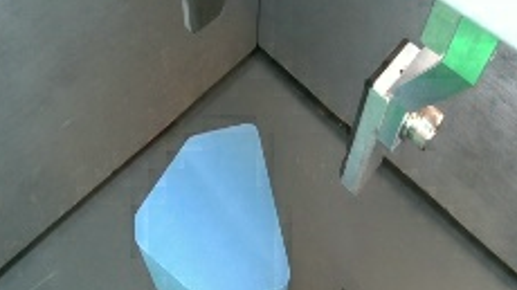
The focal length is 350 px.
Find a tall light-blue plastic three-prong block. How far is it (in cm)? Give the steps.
Position in the image: (210, 234)
Opposite edges: (150, 273), (282, 242)
Size in pixels = √((282 - 150)² + (273 - 242)²) = 136 px
Real size ≈ 5.7 cm
Distance from the camera = focal length × real size / size in pixels = 350 × 5.7 / 136 = 14.7 cm
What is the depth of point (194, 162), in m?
0.16
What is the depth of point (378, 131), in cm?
11.8
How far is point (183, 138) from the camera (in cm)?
35.8
